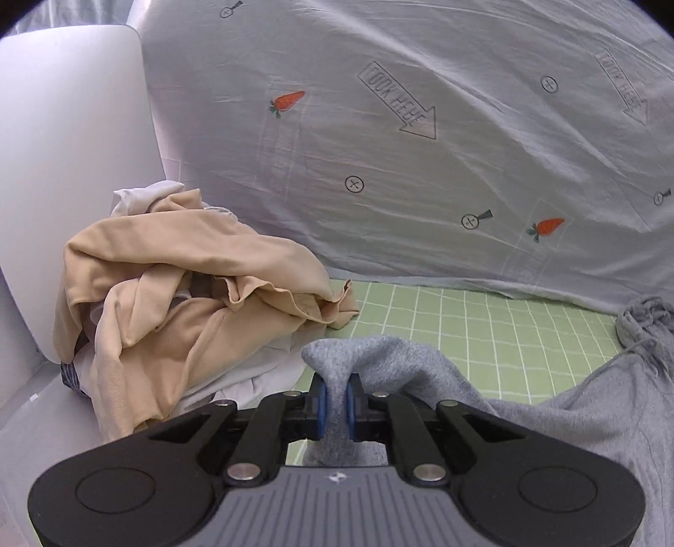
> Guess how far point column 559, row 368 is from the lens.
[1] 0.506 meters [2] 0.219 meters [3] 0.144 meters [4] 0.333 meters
4
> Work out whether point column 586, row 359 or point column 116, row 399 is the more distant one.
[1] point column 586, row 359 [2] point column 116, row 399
1
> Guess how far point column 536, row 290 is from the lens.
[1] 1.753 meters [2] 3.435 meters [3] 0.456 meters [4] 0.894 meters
3
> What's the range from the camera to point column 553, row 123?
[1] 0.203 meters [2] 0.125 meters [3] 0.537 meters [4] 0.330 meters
4
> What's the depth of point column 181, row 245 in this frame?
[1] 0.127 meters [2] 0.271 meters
2
